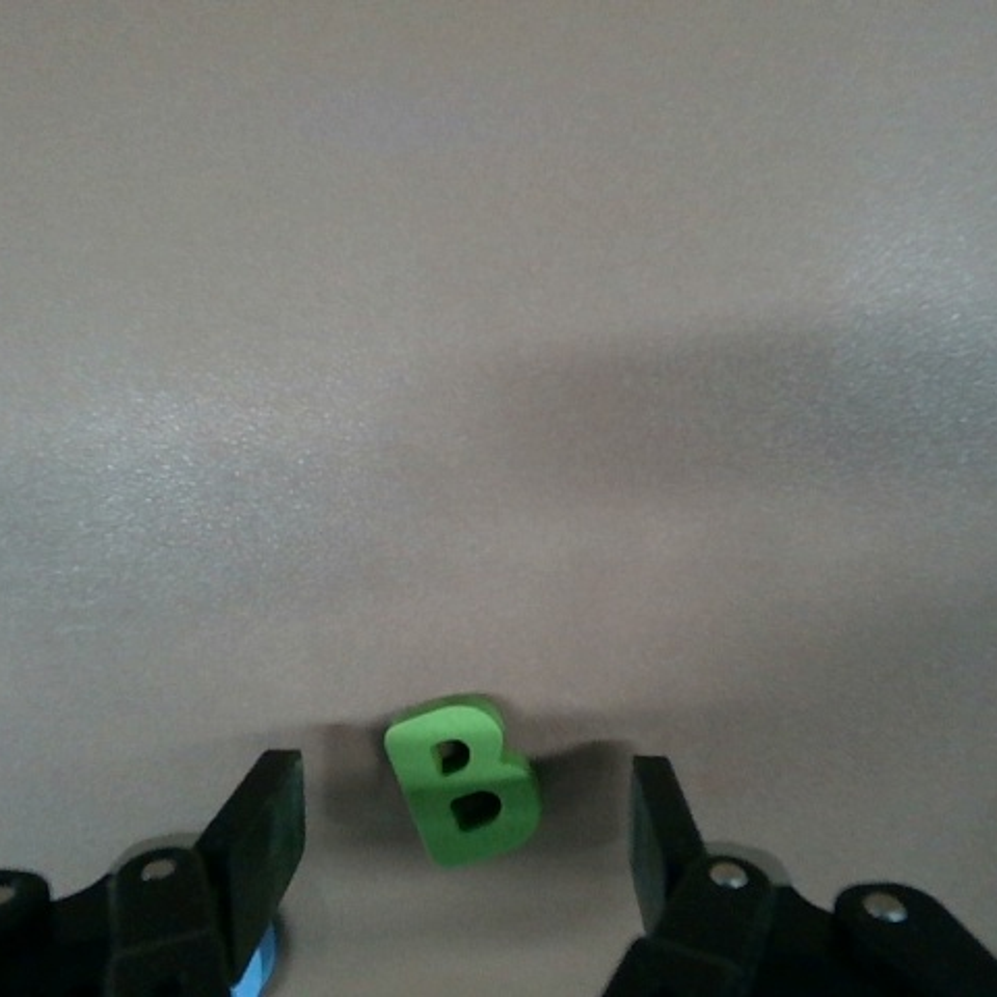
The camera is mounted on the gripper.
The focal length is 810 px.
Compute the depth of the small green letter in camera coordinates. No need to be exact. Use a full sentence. Looking through the camera, the small green letter is about 16 cm away.
